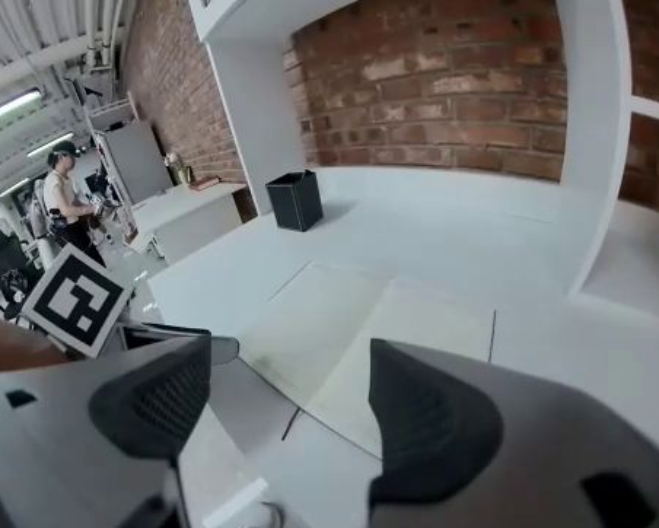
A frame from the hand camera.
Input: Work out how far the point at (236, 188) is from the camera's viewpoint. Report lengths in inches.
Output: around 42.1 in
Input: What distance separates the point at (309, 255) from the camera in inches?
Output: around 16.8 in
Input: How far does the point at (330, 51) lie from the point of view of this shot in inches?
Output: around 18.6 in
Input: how far is the point at (305, 311) from the point at (330, 51) in real life
Report lengths in inches.
Output: around 27.4 in
Input: I'd like the distance from the camera to the point at (282, 307). Report lengths in inches.
Output: around 12.9 in
Input: Give the 3D distance separating the point at (282, 307) and the point at (378, 50). Report lengths in inches.
Output: around 25.3 in
Input: What's nearer the camera in this picture, the point at (206, 82) or the point at (378, 50)?
Output: the point at (378, 50)
Input: In the actual world, the point at (236, 188) is how far from the point at (309, 255) in inches?
Output: around 34.5 in
